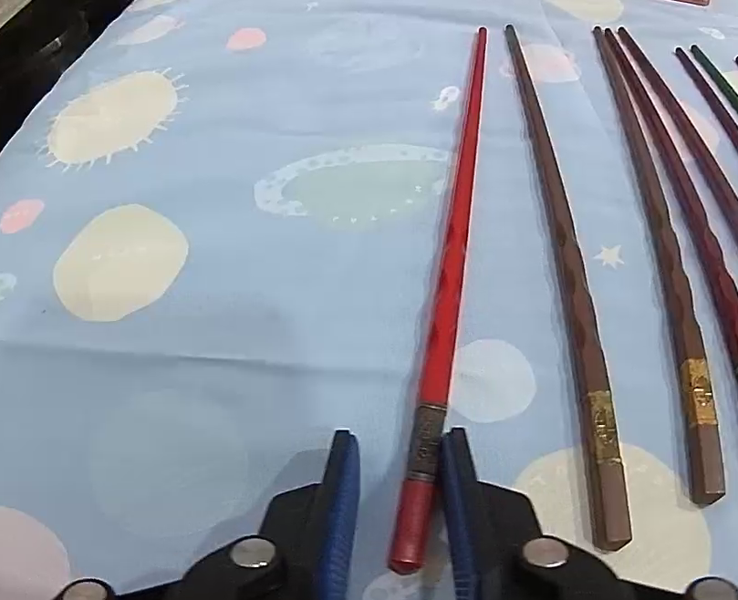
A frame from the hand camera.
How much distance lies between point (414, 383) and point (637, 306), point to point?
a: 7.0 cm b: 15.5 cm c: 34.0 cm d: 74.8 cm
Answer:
a
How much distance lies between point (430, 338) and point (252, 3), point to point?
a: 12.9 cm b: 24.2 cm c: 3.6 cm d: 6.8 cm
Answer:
b
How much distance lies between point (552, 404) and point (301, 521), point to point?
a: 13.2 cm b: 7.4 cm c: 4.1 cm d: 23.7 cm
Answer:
b
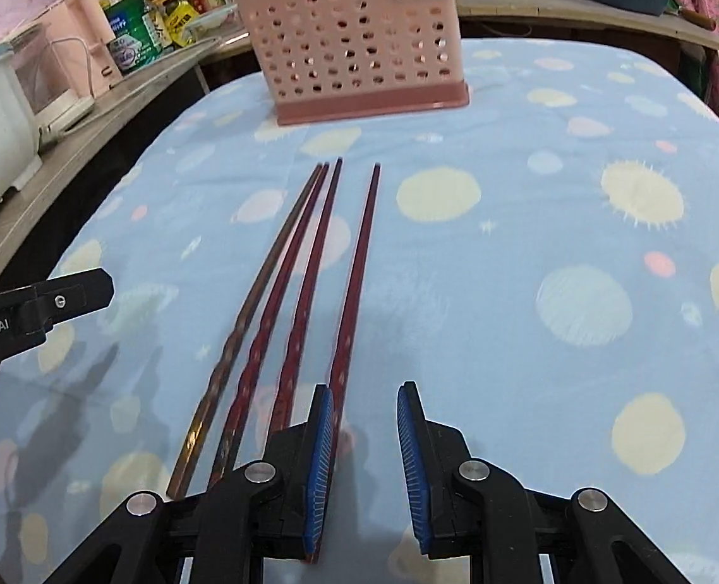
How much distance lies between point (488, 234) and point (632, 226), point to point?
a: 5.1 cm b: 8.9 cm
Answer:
b
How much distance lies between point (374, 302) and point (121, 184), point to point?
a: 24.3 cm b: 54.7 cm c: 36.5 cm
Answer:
c
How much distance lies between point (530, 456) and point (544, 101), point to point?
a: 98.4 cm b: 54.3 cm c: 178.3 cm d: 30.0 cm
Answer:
d
